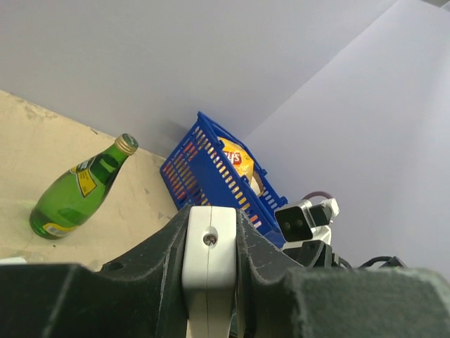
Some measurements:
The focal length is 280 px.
Prompt: Out of the green bottle at (x=77, y=193) and the blue basket at (x=199, y=175), which is closer in? Tell me briefly.
Response: That would be the green bottle.

Prompt: For a two-finger grasp, how wide is the green bottle at (x=77, y=193)? Tell me briefly.
Response: Approximately 5.8 centimetres.

Prompt: how far apart the green bottle at (x=77, y=193) and the blue basket at (x=199, y=175)
Tell me briefly.
Response: Close to 37.3 centimetres.

Prompt: How far does the green bottle at (x=77, y=193) extend at its longest? Tell me briefly.
Response: About 19.0 centimetres.

